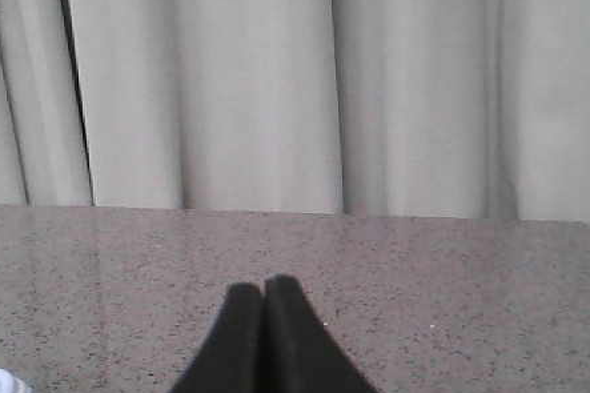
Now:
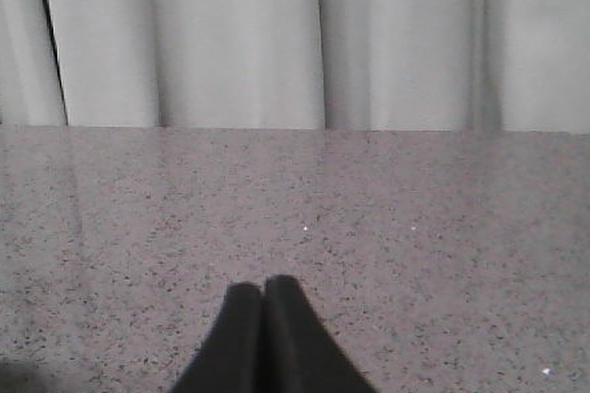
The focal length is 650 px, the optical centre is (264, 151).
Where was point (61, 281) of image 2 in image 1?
[88, 377]
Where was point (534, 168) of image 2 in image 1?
[551, 261]
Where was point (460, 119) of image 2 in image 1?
[476, 206]
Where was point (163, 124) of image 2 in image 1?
[185, 207]
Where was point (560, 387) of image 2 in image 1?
out of view
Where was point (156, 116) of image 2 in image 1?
[179, 198]
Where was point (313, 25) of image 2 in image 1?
[332, 115]
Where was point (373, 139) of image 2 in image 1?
[391, 225]
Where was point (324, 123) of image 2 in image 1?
[342, 207]
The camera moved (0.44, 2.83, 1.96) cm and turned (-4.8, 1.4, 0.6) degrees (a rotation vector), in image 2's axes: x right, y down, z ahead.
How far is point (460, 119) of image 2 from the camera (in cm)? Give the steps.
Same point in image 1: (476, 206)
Lens distortion: small
Without the rotation = (476, 206) rotated by (4.8, -1.4, -0.6) degrees = (458, 149)
Disparity in y = 149 - 119 = 30 px
Pixels from centre = 149 - 151 = -2 px
Depth = (focal length * move down - pixels from centre * move ahead) / disparity = (650 * 2.83 - (-2) * 1.96) / 30 = (1839.5 - (-3.92)) / 30 = 1843.42 / 30 = 61.4 cm
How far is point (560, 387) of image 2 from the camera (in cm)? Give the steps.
Same point in image 1: out of view, so can't triangulate
Estimated depth ~ 29.7 cm
